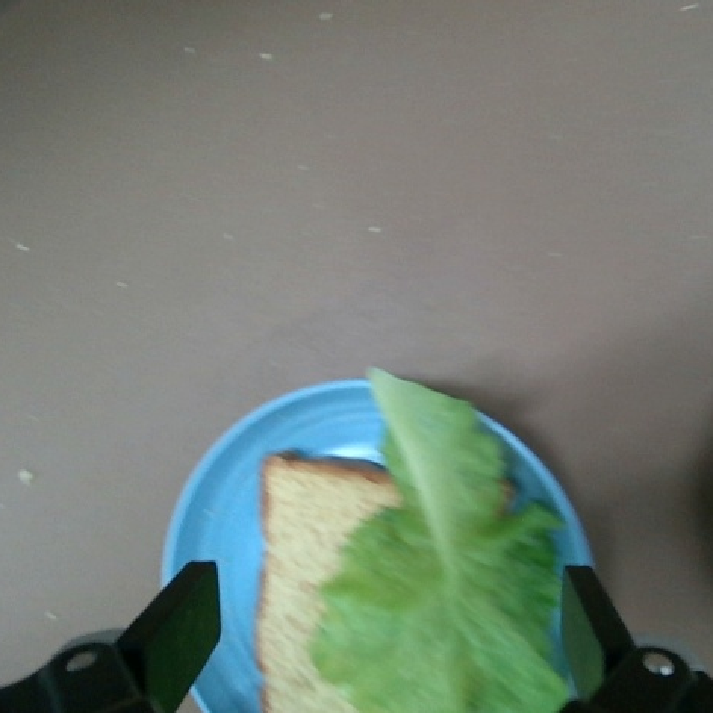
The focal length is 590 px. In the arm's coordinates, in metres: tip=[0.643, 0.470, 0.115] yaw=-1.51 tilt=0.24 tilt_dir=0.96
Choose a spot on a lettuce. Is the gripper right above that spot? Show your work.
Lettuce: pixel (442, 597)
Spot straight below the gripper: (434, 527)
Error right in the picture ≈ 0.000 m
Error up in the picture ≈ -0.031 m
Picture right, in the arm's axes = (cos(yaw), sin(yaw)) = (cos(-1.51), sin(-1.51)) = (0.061, -0.998)
Picture up, in the arm's axes = (-sin(yaw), cos(yaw)) = (0.998, 0.061)
Move = error right * picture right + error up * picture up = 0.000 * (0.061, -0.998) + (-0.031) * (0.998, 0.061) = (-0.031, -0.002) m
Target = tip + move = (0.643, 0.470) + (-0.031, -0.002) = (0.612, 0.468) m
Length of the move = sqrt((-0.031)^2 + (-0.002)^2) = 0.031 m
Lined up (within 0.02 m)? 0.031 >= 0.02, so no
